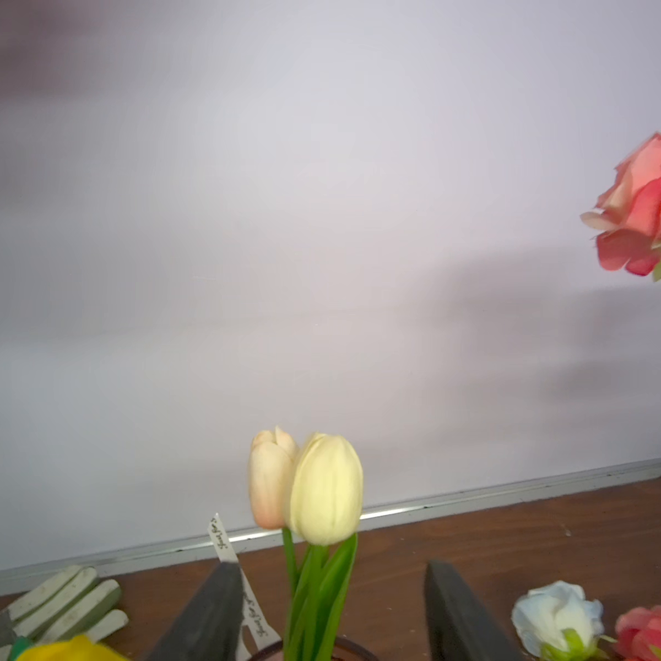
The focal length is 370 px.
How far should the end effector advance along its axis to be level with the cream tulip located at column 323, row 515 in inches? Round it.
2 in

